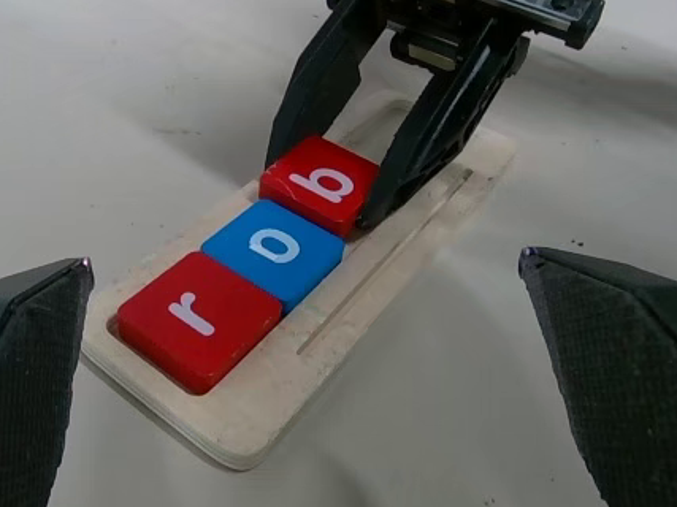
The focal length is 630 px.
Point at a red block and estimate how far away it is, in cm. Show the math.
Position in the image: (195, 320)
Endpoints: (153, 361), (238, 275)
Span in the image = √((238 - 153)² + (361 - 275)²) = 121 px
Physical span ≈ 3.2 cm
Depth = focal length · physical span / span in the image = 630 · 3.2 / 121 = 16.7 cm
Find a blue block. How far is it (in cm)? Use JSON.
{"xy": [270, 244], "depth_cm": 17.6}
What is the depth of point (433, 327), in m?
0.172
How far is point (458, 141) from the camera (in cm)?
19.4
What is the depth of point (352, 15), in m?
0.206
